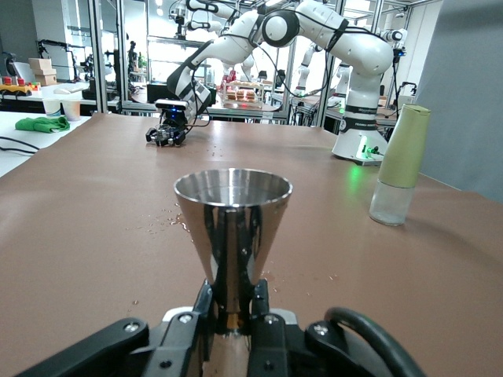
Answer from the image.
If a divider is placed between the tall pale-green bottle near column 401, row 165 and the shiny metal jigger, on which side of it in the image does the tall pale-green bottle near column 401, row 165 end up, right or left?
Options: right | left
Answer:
right
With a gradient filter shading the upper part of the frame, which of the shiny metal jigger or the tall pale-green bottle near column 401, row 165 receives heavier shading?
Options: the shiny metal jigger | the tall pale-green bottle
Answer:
the tall pale-green bottle
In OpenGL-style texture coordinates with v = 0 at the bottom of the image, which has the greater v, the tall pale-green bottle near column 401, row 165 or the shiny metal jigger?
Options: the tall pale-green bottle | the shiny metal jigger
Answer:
the tall pale-green bottle
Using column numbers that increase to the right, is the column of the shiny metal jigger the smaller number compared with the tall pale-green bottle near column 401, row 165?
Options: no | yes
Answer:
yes
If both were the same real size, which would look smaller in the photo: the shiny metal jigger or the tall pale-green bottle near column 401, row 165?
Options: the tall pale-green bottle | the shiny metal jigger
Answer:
the tall pale-green bottle
